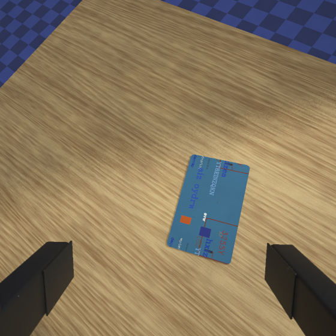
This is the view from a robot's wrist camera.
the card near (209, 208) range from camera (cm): 20.7
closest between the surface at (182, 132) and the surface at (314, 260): surface at (314, 260)
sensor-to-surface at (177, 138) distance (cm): 23.6
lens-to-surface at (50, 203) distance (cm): 23.8
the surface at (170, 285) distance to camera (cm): 19.4
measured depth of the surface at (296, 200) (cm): 19.8
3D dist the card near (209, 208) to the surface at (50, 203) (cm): 15.6
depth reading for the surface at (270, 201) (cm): 20.1
